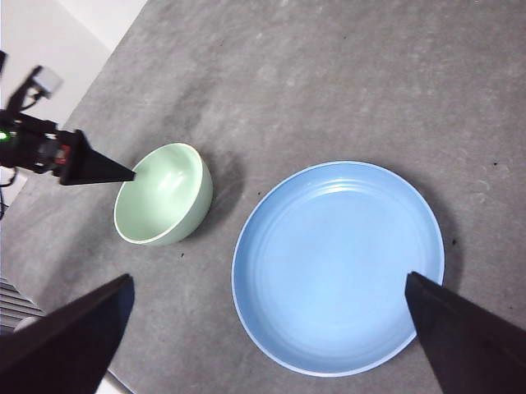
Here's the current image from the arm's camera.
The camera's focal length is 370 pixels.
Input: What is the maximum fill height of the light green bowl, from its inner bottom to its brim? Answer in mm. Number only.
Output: 53
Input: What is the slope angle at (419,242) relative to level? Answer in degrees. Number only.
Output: 33
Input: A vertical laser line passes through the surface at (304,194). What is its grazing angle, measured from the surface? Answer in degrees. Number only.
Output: 49
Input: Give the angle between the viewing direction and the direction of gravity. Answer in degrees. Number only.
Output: 41
